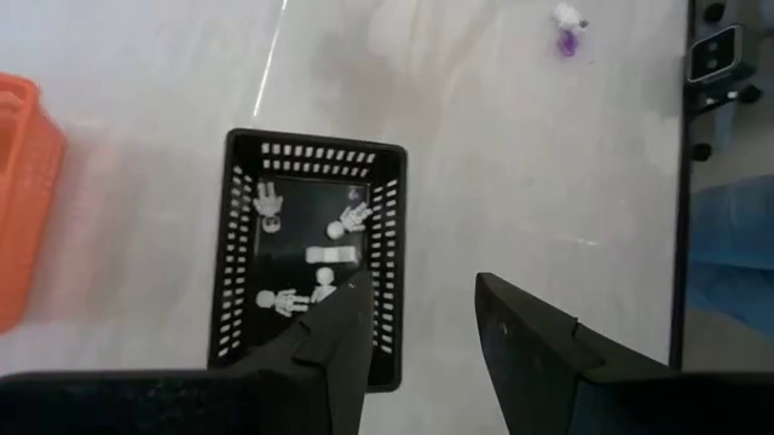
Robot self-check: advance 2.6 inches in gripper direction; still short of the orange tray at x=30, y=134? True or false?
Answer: true
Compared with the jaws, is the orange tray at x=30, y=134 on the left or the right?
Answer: Left, I think.
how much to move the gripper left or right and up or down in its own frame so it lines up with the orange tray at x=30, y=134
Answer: Go 8.1 inches left and 1.1 inches up.
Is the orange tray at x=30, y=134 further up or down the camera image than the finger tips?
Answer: The orange tray at x=30, y=134 is further up in the camera image.
